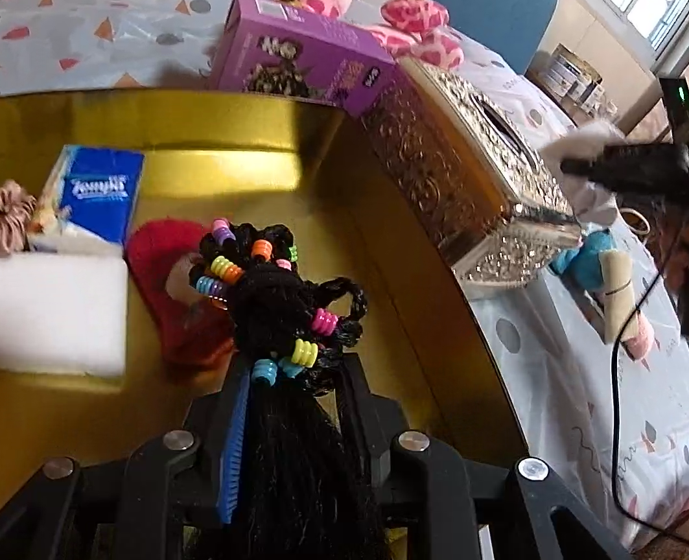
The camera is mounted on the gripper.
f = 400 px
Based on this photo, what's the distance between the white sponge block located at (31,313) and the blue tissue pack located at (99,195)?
7 cm
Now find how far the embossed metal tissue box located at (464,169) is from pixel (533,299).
18 cm
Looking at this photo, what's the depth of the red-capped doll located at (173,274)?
17 cm
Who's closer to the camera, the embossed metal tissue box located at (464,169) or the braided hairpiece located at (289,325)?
the braided hairpiece
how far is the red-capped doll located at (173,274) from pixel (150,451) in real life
12 cm
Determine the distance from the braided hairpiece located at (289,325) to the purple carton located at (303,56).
20 cm
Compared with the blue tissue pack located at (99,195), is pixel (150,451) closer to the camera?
yep
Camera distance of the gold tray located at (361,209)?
28 cm
